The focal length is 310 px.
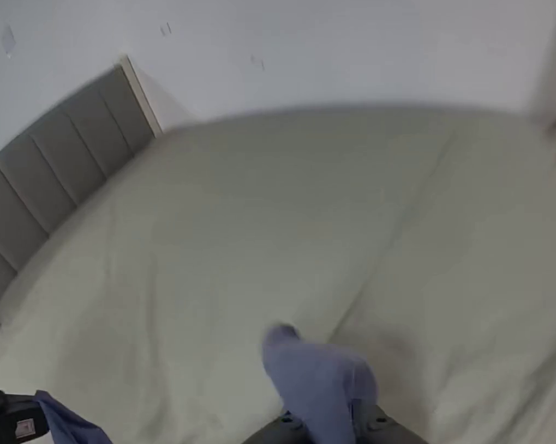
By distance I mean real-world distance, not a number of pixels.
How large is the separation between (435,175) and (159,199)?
0.628 meters

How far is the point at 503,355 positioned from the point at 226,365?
12.62 inches

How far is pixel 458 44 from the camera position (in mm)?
642

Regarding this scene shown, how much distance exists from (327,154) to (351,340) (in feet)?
1.445

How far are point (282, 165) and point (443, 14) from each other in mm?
575

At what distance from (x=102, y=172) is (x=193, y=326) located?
959mm

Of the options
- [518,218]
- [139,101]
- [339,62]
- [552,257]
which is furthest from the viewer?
[139,101]

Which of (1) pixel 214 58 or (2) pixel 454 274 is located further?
(1) pixel 214 58

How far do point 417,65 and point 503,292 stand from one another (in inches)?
27.24

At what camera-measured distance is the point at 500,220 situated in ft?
1.255

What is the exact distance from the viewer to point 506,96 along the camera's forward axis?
0.652 metres

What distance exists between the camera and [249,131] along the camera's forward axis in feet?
3.020

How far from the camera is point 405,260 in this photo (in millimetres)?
382

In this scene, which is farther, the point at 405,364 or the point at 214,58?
the point at 214,58

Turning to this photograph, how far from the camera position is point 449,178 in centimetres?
48.7

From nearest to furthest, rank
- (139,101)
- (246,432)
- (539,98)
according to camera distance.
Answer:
(246,432)
(539,98)
(139,101)

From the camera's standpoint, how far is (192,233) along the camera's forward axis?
0.583m

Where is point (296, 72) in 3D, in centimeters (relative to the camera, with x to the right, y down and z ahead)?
(4.1, -47.5, 92.4)

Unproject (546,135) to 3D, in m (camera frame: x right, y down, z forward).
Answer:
(0.610, -0.239, 0.528)

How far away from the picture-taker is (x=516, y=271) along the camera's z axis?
0.312m

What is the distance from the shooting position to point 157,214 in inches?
27.22

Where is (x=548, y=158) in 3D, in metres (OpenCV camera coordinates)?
(0.537, -0.158, 0.464)

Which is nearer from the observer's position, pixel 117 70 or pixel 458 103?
pixel 458 103
